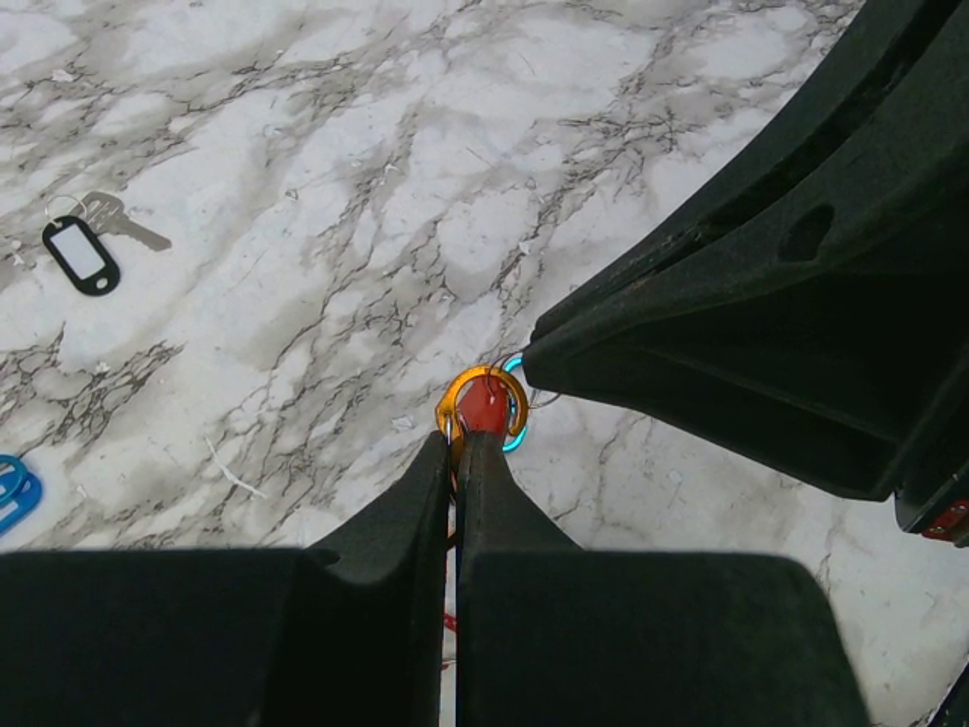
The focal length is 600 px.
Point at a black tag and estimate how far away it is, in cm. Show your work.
Location: (71, 243)
Endpoints: (63, 269), (100, 242)
Size in pixels = √((100 - 63)² + (269 - 242)²) = 46 px
Physical size ≈ 2.2 cm
Distance from the camera = focal length × physical size / size in pixels = 600 × 2.2 / 46 = 28.7 cm
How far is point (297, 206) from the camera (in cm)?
32.7
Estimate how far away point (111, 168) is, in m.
0.32
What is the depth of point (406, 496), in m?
0.10
